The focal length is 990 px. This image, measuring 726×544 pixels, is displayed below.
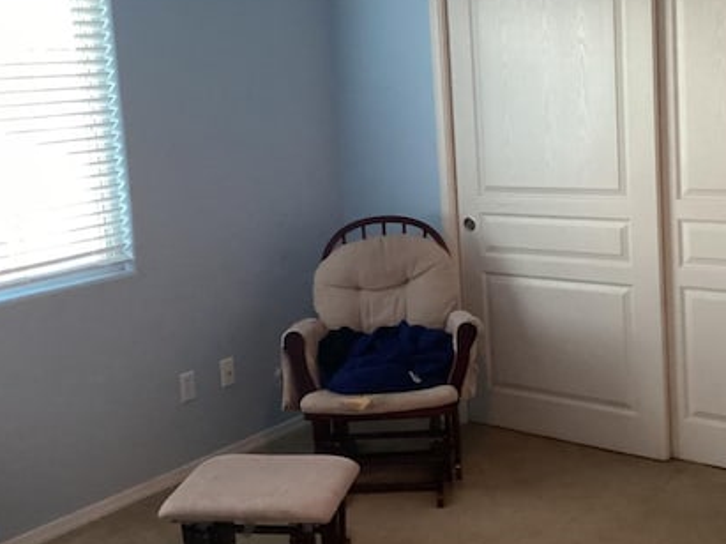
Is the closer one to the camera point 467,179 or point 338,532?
point 338,532

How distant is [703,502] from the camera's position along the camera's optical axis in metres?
3.30

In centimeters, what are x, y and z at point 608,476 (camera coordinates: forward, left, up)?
(357, -88, -73)

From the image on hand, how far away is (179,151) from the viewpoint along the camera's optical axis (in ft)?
12.2

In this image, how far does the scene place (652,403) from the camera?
11.9 ft

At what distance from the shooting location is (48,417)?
11.1 feet

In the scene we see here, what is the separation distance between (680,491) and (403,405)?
99 centimetres

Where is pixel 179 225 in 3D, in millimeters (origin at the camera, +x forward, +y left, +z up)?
(3754, 695, 178)

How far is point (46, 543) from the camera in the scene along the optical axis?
3.37 m

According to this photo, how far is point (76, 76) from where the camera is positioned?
134 inches

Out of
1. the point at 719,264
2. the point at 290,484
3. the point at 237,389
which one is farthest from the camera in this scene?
the point at 237,389

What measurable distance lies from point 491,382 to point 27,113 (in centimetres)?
210

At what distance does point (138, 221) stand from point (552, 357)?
167 cm

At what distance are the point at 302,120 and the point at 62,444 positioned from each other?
1.66 meters

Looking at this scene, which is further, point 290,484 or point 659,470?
point 659,470

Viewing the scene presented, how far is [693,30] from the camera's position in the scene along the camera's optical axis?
10.8ft

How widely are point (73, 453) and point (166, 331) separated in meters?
0.55

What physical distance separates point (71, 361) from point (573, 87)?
2041 millimetres

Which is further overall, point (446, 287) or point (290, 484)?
point (446, 287)

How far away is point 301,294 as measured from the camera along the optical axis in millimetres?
4314

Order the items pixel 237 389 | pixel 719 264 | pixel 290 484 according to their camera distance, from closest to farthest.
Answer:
pixel 290 484
pixel 719 264
pixel 237 389

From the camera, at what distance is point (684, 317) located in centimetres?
353

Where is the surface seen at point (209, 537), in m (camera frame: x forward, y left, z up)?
(2.94, 0.45, -0.77)
